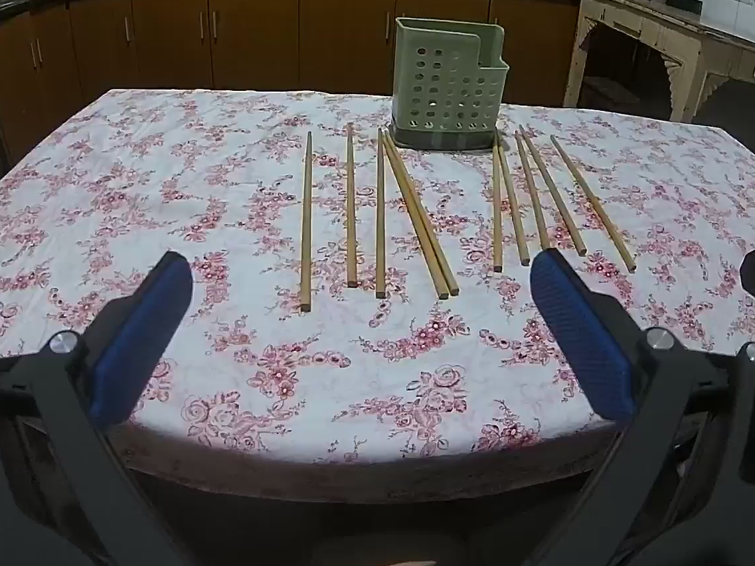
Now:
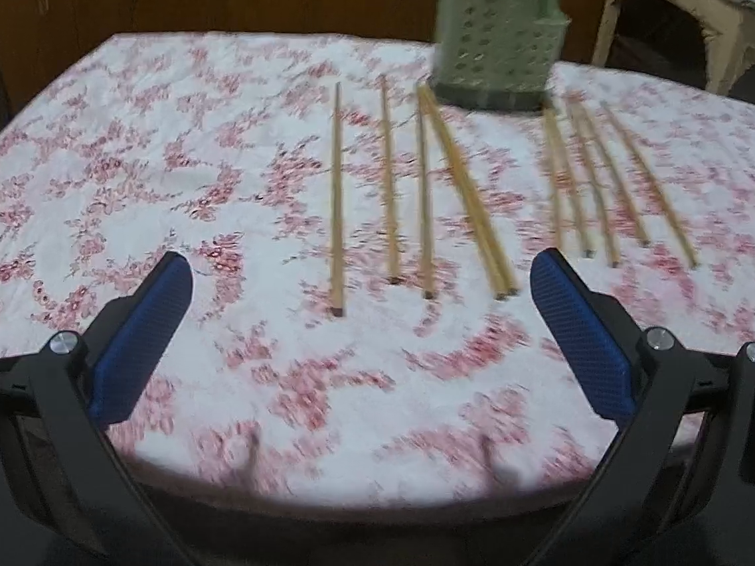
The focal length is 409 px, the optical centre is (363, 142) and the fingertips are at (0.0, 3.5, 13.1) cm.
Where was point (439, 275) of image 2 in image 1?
[390, 280]
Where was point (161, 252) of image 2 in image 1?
[162, 258]
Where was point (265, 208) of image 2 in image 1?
[246, 232]
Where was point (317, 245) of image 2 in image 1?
[290, 259]
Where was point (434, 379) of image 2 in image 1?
[384, 360]
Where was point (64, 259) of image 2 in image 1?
[76, 271]
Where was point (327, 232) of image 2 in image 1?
[298, 249]
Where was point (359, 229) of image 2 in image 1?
[325, 246]
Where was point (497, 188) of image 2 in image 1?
[445, 212]
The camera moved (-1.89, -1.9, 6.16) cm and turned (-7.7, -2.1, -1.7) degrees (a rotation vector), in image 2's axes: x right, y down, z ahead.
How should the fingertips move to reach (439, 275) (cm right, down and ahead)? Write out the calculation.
In image 1: (390, 280)
Lens distortion: small
Without the rotation = (390, 280) rotated by (7.7, 2.1, 1.7) degrees = (401, 222)
Disparity in y = 222 − 275 = -53 px
Pixels from centre = 222 − 142 = 80 px
Depth = (focal length × move down − pixels from centre × move ahead) / disparity = (409 × (-1.9) − 80 × 6.16) / (-53) = (-777.1 − 492.8) / (-53) = -1269.9 / (-53) = 24.0 cm
Right of the camera ≈ 4.7 cm
Down from the camera ≈ 8.2 cm
From the fingertips = (right, down, depth) − fingertips = (4.7, 8.2, 24.0) − (0.0, 3.5, 13.1) = (4.7, 4.7, 10.9) cm
Between the fingers? no
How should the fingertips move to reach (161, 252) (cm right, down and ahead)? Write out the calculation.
In image 1: (162, 258)
Lens distortion: too large to triangulate
Estimated depth ≈ 24.0 cm
Right of the camera ≈ -13.4 cm
Down from the camera ≈ 7.3 cm
From the fingertips = (right, down, depth) − fingertips = (-13.4, 7.3, 24.0) − (0.0, 3.5, 13.1) = (-13.4, 3.8, 10.9) cm
Between the fingers? no
